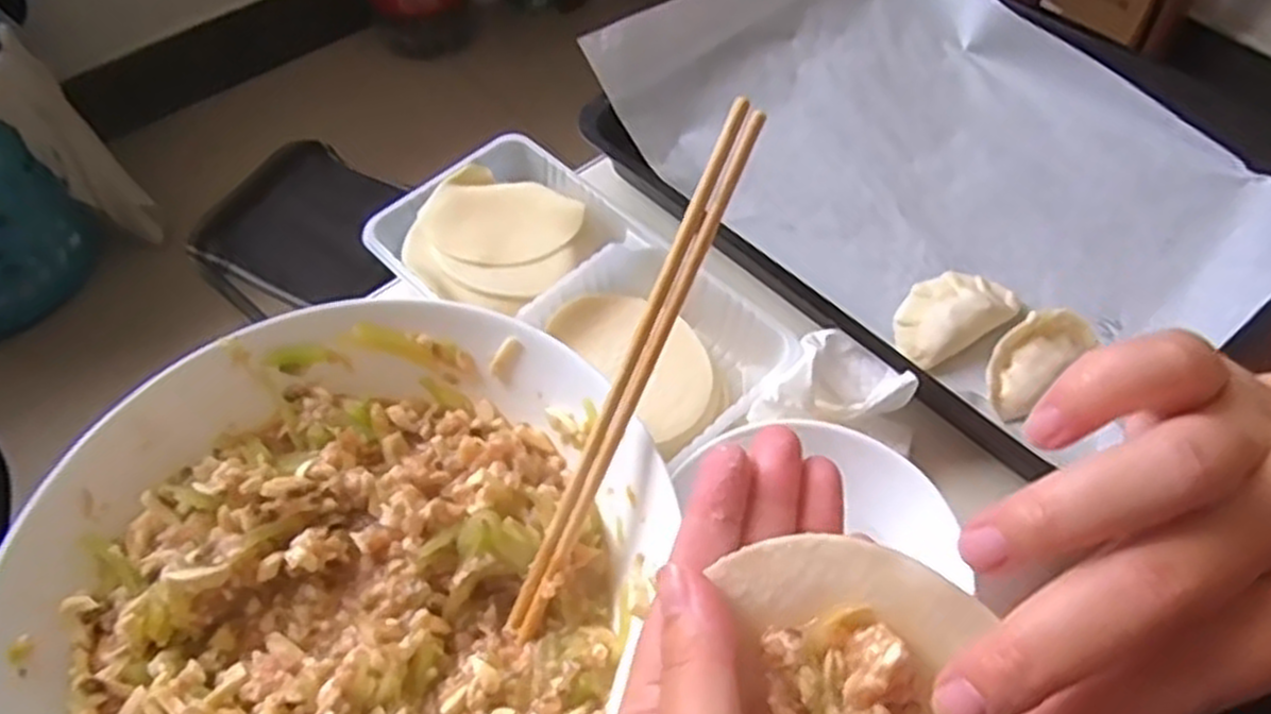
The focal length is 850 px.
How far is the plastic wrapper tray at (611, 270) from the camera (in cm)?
40.4
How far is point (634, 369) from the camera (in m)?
0.28
